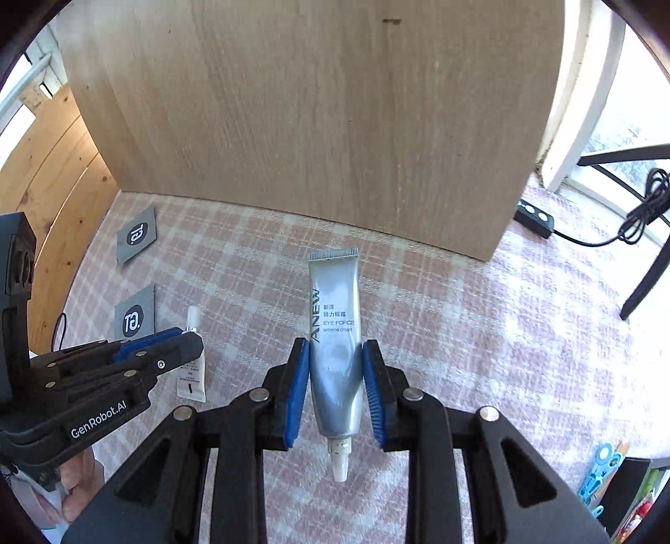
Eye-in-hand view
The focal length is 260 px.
[INFO] point (506, 114) distance from viewpoint (inches): 3.4
[INFO] nearer to lens (point (430, 370) / point (385, 272)): point (430, 370)
[INFO] camera range to point (264, 296) (inches): 7.7
[INFO] depth at point (317, 170) (inches): 6.8
[INFO] farther from viewpoint point (384, 242) vs point (416, 211): point (384, 242)
